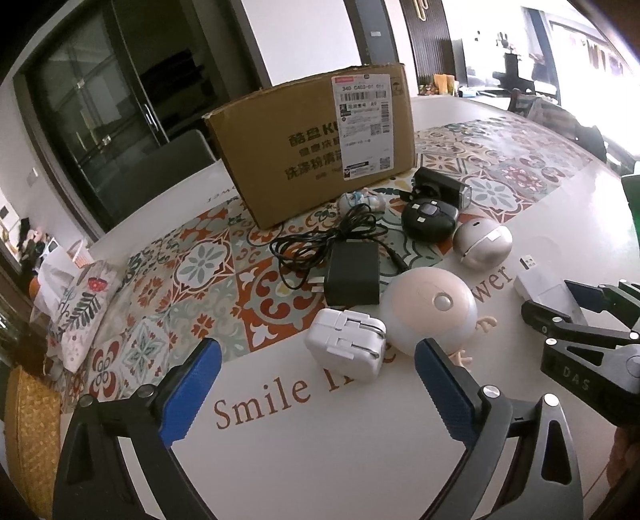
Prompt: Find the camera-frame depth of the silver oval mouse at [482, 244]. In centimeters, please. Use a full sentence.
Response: From the lens, the silver oval mouse at [482, 244] is about 17 centimeters away.

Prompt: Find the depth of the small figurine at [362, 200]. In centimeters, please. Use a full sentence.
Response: From the lens, the small figurine at [362, 200] is about 25 centimeters away.

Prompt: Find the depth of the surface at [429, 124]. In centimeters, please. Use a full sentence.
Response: From the lens, the surface at [429, 124] is about 43 centimeters away.

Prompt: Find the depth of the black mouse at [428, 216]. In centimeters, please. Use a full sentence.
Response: From the lens, the black mouse at [428, 216] is about 20 centimeters away.

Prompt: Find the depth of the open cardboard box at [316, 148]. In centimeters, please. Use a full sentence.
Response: From the lens, the open cardboard box at [316, 148] is about 24 centimeters away.

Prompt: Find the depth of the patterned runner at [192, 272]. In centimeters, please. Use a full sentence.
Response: From the lens, the patterned runner at [192, 272] is about 28 centimeters away.

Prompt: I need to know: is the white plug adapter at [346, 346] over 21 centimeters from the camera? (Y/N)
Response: N

